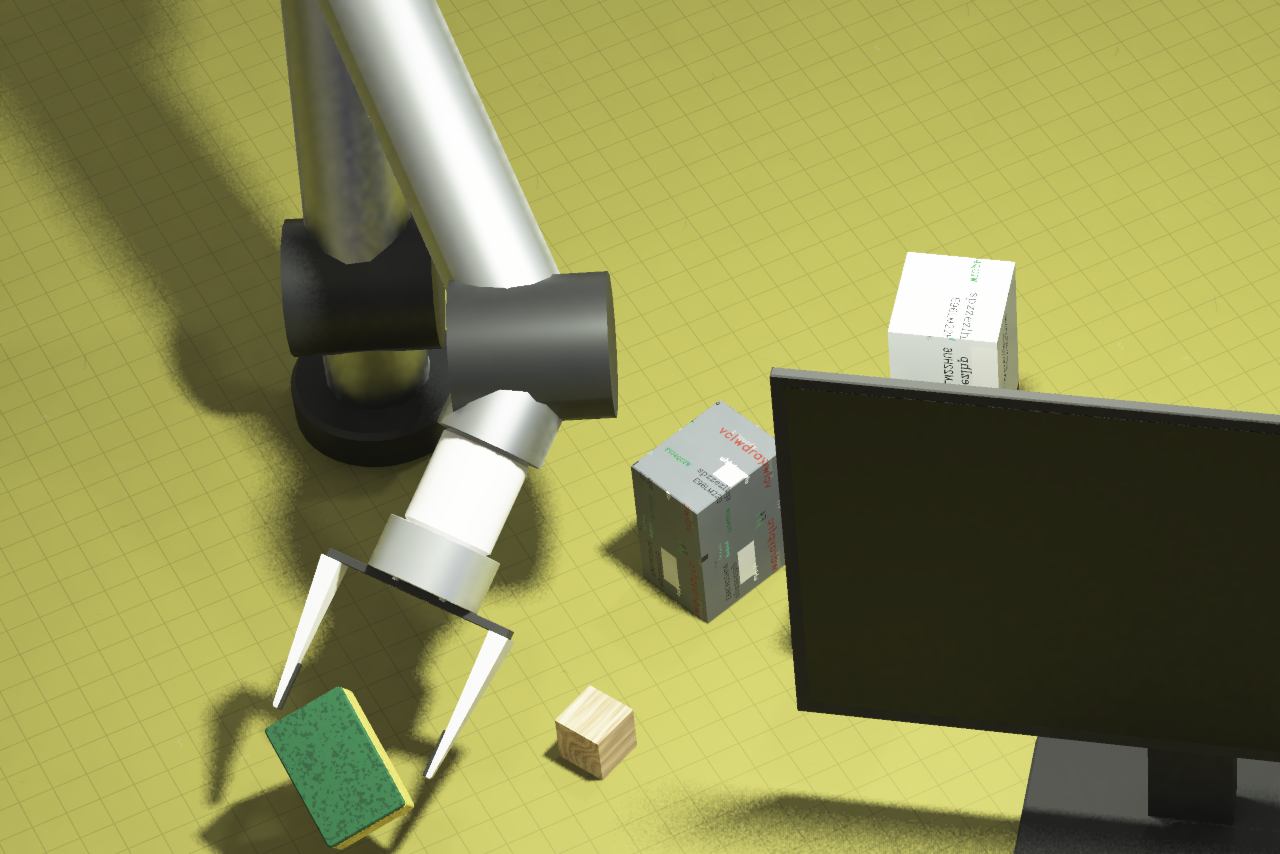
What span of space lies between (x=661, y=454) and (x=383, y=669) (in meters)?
0.24

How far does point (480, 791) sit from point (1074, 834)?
1.309 ft

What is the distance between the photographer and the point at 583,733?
11.051 feet

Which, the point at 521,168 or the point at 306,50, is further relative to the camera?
the point at 521,168

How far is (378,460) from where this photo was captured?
359.0 cm

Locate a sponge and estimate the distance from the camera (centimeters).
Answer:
(339, 768), 329.6 centimeters

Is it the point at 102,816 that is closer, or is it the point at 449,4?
the point at 102,816

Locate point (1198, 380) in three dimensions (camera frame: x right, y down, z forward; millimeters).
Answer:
(397, -33, 3598)

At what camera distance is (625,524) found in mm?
3545

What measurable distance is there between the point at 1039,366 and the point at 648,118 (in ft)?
1.30

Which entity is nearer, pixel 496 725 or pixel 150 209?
pixel 496 725

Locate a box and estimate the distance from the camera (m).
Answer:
(710, 511), 3.404 m

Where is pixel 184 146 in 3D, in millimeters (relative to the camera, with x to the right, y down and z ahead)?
(-346, -213, 3846)

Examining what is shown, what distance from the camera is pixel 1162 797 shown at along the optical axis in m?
3.30

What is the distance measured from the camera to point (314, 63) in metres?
3.45

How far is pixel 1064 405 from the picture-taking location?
3.04 metres

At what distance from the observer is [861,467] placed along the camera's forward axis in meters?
3.11

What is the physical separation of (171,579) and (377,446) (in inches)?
6.84

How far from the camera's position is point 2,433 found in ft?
11.98
